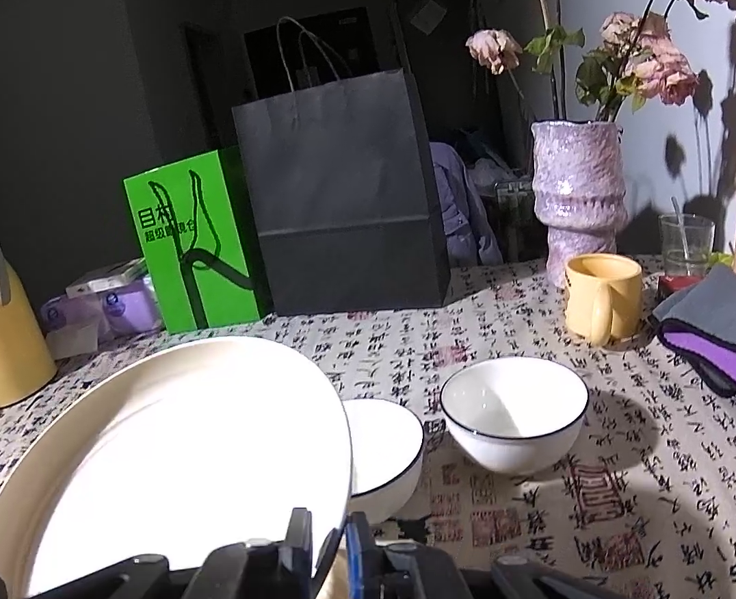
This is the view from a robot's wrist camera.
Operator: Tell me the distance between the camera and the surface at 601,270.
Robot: Approximately 61 centimeters
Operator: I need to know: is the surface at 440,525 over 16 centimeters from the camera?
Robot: Yes
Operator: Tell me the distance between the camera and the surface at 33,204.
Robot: Approximately 278 centimeters
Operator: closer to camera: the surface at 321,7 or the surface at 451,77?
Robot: The surface at 451,77
